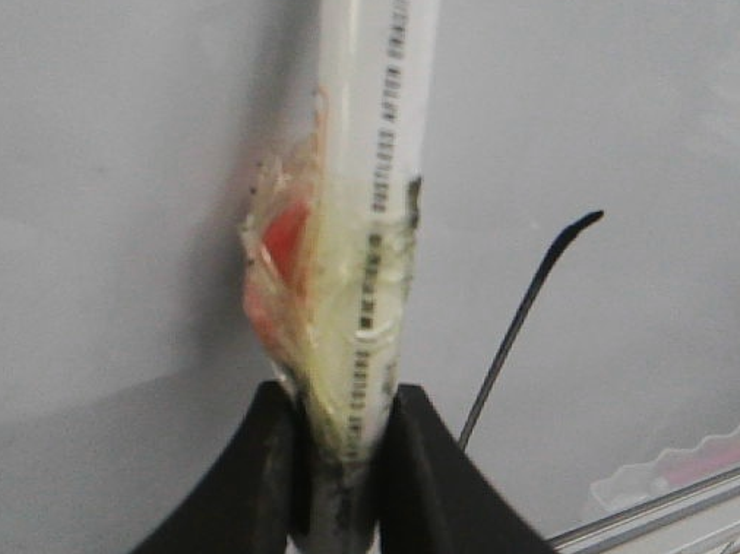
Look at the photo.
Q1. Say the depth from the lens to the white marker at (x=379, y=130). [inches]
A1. 3.5 inches

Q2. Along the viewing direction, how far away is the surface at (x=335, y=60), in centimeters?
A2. 8.7 centimeters

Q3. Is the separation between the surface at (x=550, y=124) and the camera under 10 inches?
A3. Yep

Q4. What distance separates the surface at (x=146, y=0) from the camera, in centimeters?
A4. 9.2 centimeters

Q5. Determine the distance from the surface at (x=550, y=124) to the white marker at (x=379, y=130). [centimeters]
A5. 6.2 centimeters

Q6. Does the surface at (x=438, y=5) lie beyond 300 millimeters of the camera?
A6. Nope

